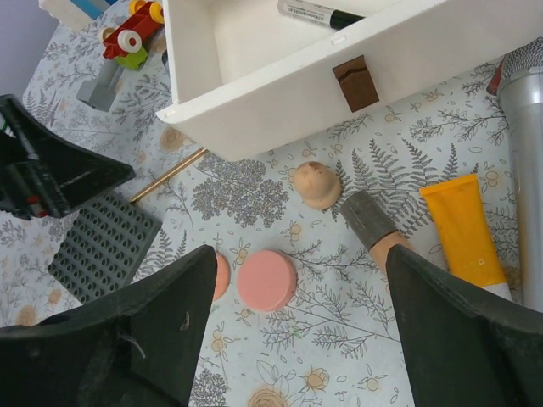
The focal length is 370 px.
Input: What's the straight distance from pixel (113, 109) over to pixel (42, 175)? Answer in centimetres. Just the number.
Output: 26
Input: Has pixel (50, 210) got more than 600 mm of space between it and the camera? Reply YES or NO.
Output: NO.
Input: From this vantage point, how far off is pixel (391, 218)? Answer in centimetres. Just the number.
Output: 31
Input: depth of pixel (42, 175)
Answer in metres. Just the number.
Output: 0.31
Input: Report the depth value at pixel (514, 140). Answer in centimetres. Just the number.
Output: 26
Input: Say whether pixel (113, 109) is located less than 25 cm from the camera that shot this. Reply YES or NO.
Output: NO.
